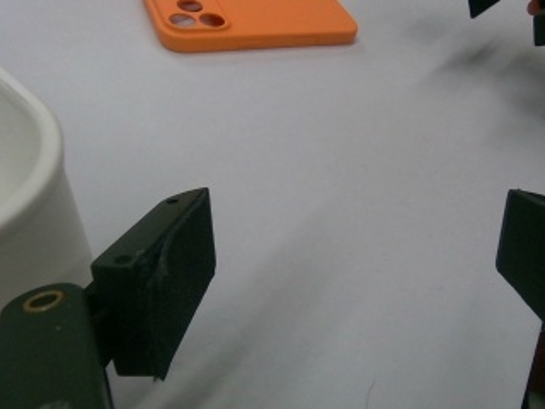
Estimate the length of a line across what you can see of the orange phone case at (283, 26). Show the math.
Actual size ≈ 15.2 cm
Edge pixels: (154, 26), (356, 26)
Size in the image = 356 - 154 = 202 px
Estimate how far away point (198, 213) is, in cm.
9.2
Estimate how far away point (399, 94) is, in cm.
27.6
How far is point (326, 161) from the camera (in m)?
0.213
